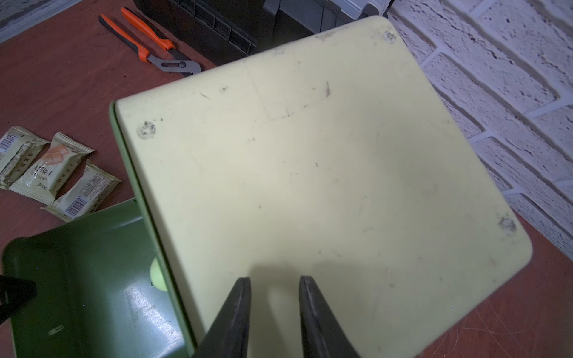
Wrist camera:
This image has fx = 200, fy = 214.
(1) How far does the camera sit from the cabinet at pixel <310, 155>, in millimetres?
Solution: Roughly 120 millimetres.
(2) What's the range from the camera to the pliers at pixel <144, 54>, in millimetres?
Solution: It's roughly 348 millimetres from the lens.
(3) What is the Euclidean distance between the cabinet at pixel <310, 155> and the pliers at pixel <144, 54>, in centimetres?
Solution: Close to 38.8 centimetres.
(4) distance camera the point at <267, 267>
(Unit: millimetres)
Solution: Around 101 millimetres.
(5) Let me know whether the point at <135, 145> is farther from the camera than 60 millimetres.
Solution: Yes.
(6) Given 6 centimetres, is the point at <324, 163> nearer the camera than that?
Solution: No.
